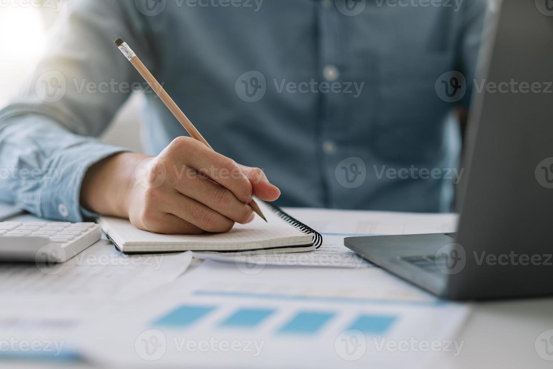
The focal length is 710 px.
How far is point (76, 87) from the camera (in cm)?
81.0
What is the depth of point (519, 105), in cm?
39.3
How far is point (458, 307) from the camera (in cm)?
42.2
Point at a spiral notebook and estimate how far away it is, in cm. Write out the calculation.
Position in the image: (225, 242)
Opposite edges: (109, 237), (320, 235)
Size in the image = sqrt((320 - 109)^2 + (237 - 235)^2) = 211 px
Actual size: about 15.7 cm
Depth = focal length * actual size / size in the image = 710 * 15.7 / 211 = 52.8 cm
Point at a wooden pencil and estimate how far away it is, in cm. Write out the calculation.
Position in the image: (169, 103)
Opposite edges: (117, 38), (265, 221)
Size in the image = sqrt((265 - 117)^2 + (221 - 38)^2) = 235 px
Actual size: about 18.5 cm
Depth = focal length * actual size / size in the image = 710 * 18.5 / 235 = 55.9 cm
